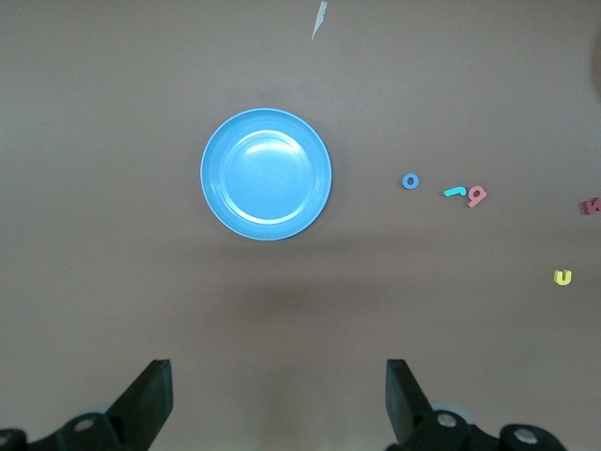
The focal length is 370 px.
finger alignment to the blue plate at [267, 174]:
left by 4.7cm and up by 11.2cm
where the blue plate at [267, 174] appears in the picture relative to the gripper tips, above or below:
above
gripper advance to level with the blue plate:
41.3cm
